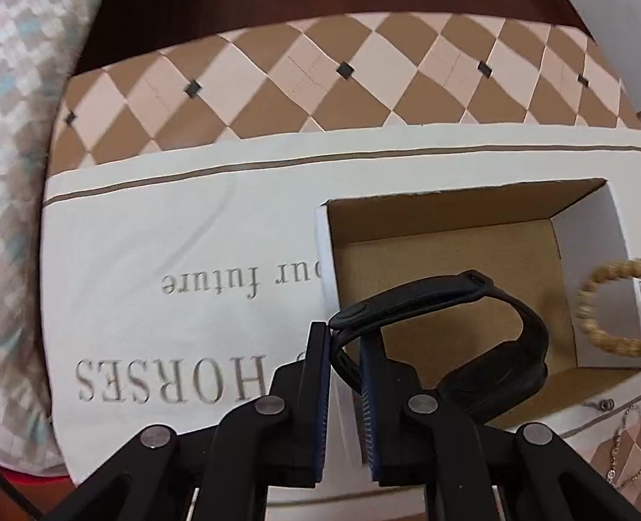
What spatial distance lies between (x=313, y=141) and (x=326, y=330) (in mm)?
164

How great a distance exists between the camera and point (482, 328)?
0.22 m

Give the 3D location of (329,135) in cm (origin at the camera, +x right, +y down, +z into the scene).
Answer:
(0.6, -8.7, 24.9)

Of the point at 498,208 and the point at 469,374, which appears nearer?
the point at 469,374

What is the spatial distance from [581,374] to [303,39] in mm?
327

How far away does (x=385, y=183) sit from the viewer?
0.24 metres

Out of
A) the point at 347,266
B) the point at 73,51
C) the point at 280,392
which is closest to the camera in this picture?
the point at 280,392

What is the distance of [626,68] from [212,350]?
44.39 inches

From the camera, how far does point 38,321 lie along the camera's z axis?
29.3 cm

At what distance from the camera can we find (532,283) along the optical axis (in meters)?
0.23

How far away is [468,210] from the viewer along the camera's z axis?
20.0 centimetres

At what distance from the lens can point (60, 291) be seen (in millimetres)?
228

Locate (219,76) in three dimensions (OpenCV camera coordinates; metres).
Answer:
(-0.081, -0.143, 0.259)

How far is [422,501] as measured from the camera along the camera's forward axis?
0.666 ft

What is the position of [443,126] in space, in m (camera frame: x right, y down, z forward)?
(0.090, -0.098, 0.251)

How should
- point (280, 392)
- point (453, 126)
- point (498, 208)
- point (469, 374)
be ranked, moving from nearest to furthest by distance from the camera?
1. point (280, 392)
2. point (469, 374)
3. point (498, 208)
4. point (453, 126)

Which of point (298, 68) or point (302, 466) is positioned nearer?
point (302, 466)

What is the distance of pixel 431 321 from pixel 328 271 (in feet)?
0.32

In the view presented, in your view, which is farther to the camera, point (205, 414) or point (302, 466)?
point (205, 414)

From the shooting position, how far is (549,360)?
0.22 meters

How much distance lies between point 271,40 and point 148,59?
0.360ft

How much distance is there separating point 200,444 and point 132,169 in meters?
0.23

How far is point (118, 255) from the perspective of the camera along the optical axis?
0.23m
